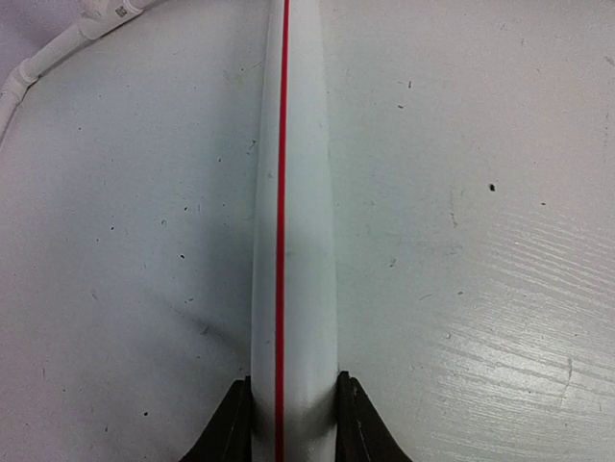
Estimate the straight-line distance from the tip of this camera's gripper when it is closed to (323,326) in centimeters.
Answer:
2.2

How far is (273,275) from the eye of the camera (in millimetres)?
100

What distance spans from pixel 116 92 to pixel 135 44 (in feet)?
0.182

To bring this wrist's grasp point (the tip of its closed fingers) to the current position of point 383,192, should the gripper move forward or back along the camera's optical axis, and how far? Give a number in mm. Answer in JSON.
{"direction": "forward", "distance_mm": 19}

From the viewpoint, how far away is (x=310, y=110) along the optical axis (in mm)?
126

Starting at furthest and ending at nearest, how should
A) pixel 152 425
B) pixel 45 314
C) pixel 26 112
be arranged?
1. pixel 26 112
2. pixel 45 314
3. pixel 152 425

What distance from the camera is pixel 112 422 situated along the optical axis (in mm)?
114

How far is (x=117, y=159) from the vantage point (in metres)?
0.166

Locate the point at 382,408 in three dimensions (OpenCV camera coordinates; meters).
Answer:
(0.026, 0.057, 0.090)

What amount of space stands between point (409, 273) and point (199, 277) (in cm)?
7.9

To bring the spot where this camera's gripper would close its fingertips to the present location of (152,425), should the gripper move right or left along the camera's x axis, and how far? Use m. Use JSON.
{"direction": "left", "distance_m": 0.061}

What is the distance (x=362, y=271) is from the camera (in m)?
0.106

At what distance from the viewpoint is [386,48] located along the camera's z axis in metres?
0.135

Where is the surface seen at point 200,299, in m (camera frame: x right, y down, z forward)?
(-0.038, 0.029, 0.120)

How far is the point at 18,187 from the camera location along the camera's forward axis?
0.688 ft

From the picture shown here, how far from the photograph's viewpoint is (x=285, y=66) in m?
0.135

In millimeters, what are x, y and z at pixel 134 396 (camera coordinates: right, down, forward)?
(-71, 73, 115)

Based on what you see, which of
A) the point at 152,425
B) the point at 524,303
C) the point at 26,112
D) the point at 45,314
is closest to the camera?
the point at 524,303

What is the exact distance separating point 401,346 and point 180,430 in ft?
0.294

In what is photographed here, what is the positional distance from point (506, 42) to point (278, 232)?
0.139m

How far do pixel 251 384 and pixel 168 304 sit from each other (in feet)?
0.176

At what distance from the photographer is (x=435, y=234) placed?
103mm

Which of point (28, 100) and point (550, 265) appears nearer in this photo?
point (550, 265)

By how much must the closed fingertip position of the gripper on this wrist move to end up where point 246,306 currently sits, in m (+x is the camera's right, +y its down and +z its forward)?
(-0.019, -0.023, 0.020)

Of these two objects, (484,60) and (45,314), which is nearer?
(484,60)

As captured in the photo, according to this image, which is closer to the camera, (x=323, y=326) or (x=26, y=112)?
(x=323, y=326)

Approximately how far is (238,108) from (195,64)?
5.8cm
